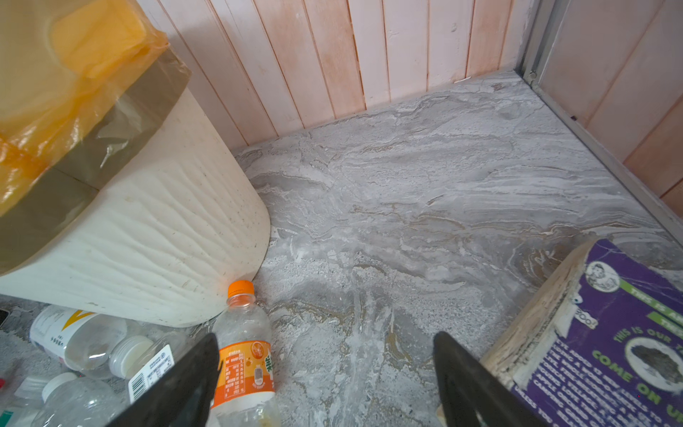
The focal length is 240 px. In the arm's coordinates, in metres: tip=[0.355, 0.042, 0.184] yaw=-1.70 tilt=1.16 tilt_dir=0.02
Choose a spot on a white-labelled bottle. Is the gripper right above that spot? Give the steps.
White-labelled bottle: at (245, 405)
Spot straight below the gripper: (381, 382)
Offset right in the picture ≈ -0.115 m
Offset up in the picture ≈ -0.015 m
Picture right, in the arm's axes = (cos(yaw), sin(yaw)) = (cos(-1.70), sin(-1.70)) = (-0.129, -0.992)
Picture up, in the arm's axes = (-sin(yaw), cos(yaw)) = (0.992, -0.129)
Move = offset right × picture right + offset up × picture up = -0.115 × (-0.129, -0.992) + (-0.015) × (0.992, -0.129) = (0.000, 0.116) m
Target = tip + move = (0.355, 0.042) + (0.000, 0.116) = (0.355, 0.158) m
Length of the move = √(0.000² + 0.116²) = 0.116 m
Lined up (within 0.02 m)? 0.116 ≥ 0.02, so no
